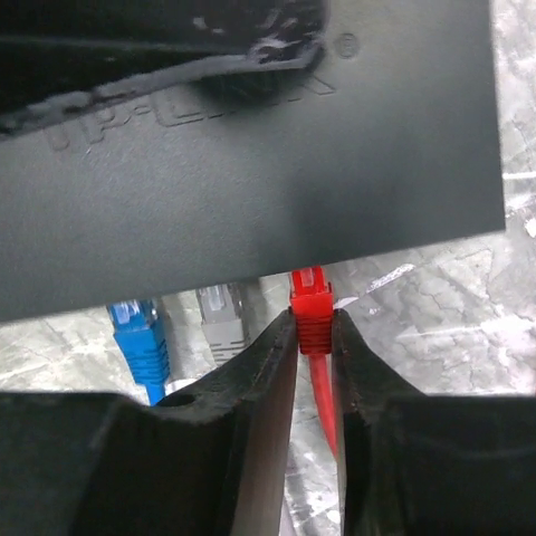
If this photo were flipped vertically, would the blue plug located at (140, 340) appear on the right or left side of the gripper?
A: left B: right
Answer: A
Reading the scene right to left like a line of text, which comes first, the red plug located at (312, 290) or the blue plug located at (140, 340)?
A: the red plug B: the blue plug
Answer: A
